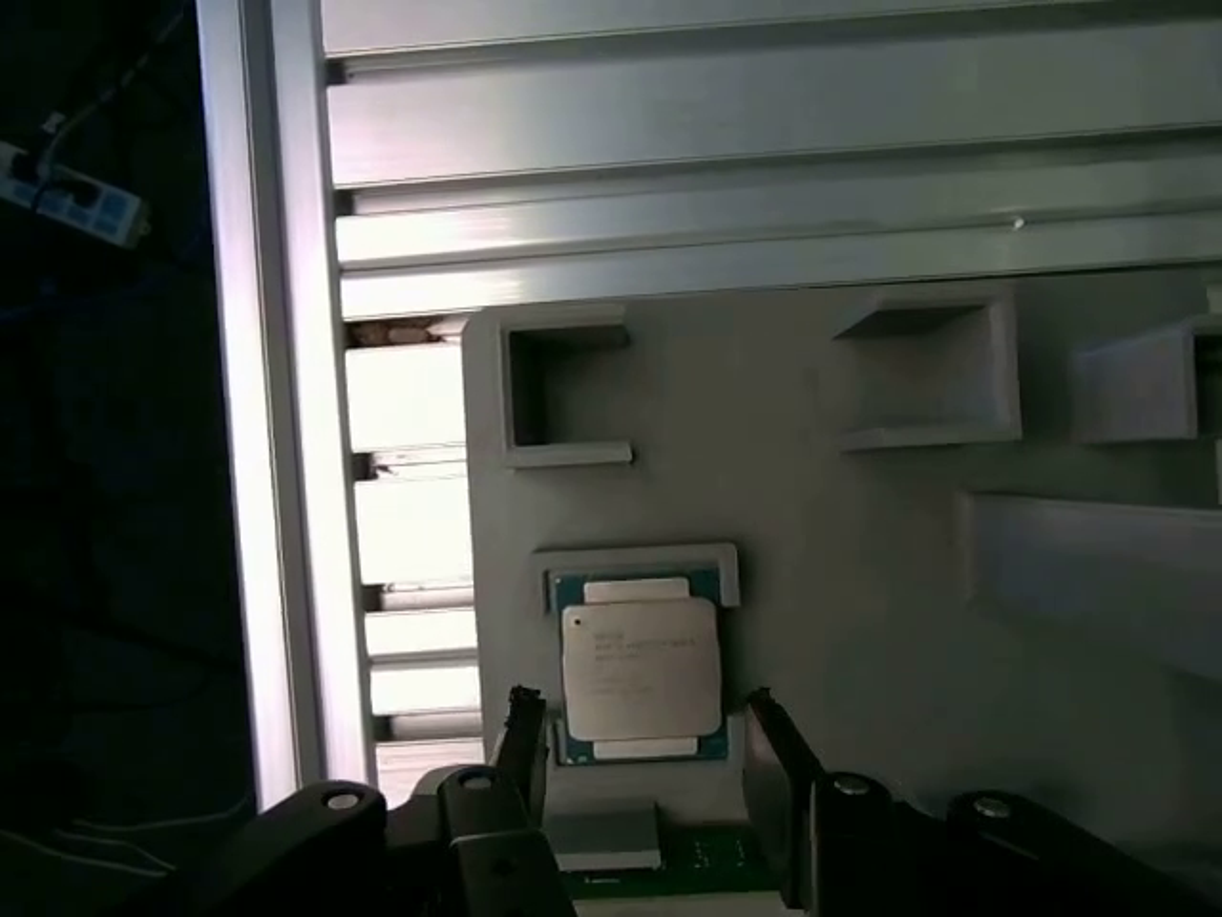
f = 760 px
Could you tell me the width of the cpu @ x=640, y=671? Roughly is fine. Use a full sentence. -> Width-wise, the cpu @ x=640, y=671 comes in at 4 cm.
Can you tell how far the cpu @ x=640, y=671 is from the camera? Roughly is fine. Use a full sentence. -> From the look of it, the cpu @ x=640, y=671 is 21 cm from the camera.
